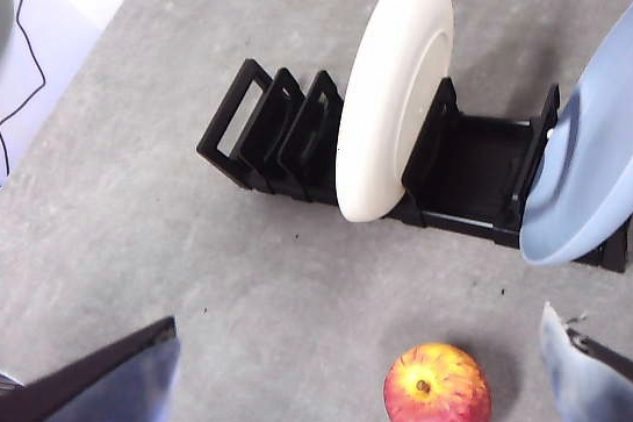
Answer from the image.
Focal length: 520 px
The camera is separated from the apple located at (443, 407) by 8.7 centimeters.
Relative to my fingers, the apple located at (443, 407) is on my right.
